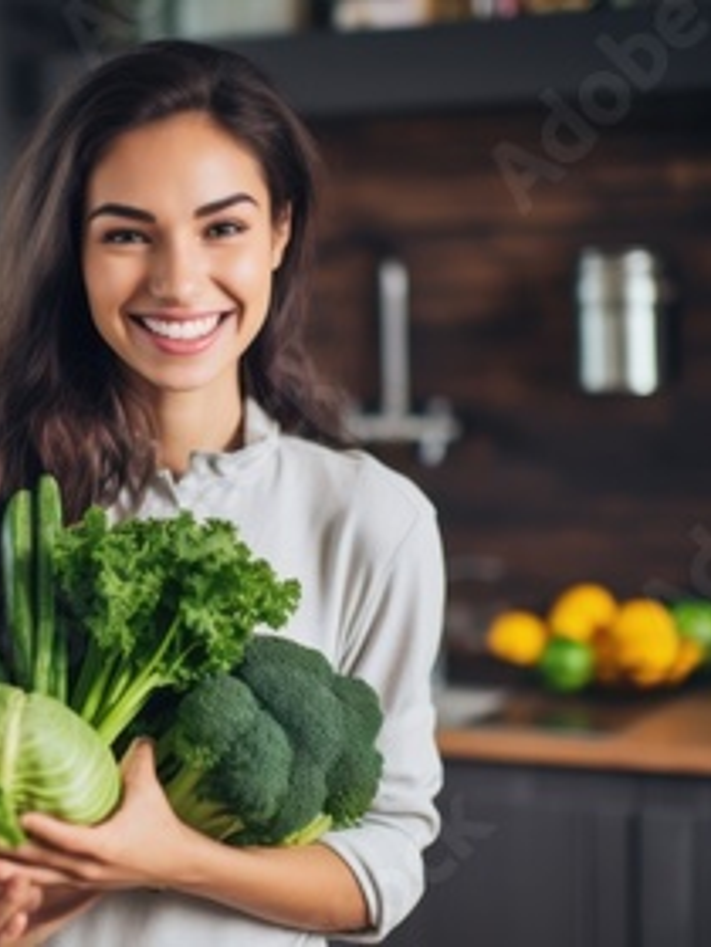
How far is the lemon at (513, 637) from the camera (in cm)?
263.3
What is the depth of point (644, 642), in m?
2.512
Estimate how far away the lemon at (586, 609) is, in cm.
262.3
